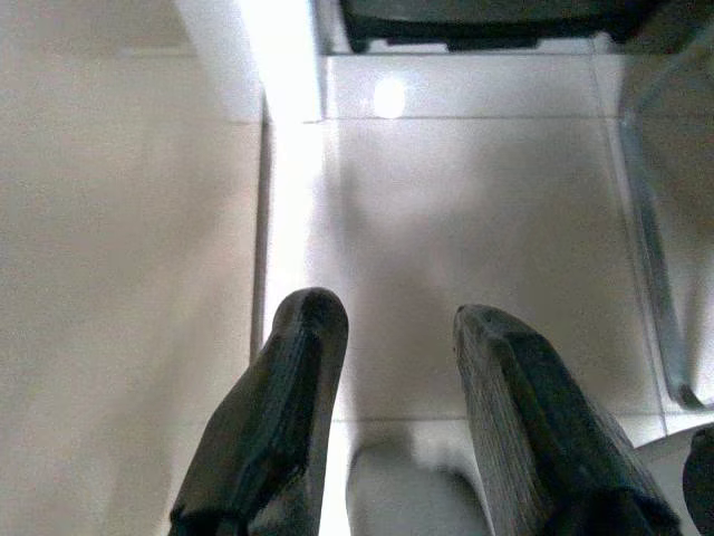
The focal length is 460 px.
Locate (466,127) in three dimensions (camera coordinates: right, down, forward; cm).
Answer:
(17.7, -23.2, 75.6)

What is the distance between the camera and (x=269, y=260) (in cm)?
66.2

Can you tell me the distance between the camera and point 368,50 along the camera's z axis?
76.0 cm

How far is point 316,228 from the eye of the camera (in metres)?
0.679

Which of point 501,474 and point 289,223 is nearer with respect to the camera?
point 501,474

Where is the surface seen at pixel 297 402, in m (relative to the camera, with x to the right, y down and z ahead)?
(-0.009, 0.019, 0.064)

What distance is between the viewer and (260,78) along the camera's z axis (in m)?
0.684

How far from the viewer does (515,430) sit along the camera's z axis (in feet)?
0.216

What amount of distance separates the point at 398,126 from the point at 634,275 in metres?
0.428

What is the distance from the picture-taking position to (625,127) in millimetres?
759

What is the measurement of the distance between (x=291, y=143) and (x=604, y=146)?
1.688 ft

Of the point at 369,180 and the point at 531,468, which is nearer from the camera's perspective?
the point at 531,468

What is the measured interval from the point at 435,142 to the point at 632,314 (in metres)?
0.398

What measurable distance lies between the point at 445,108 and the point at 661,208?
0.374 metres

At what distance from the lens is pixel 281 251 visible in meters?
0.667

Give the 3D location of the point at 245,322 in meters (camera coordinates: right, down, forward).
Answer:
(-0.159, 0.076, 0.629)

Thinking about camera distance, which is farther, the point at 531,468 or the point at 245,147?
the point at 245,147

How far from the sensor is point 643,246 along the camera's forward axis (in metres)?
0.694

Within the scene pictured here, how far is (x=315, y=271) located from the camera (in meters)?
0.665

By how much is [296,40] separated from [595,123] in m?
0.509

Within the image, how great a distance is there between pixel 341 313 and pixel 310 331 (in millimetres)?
21
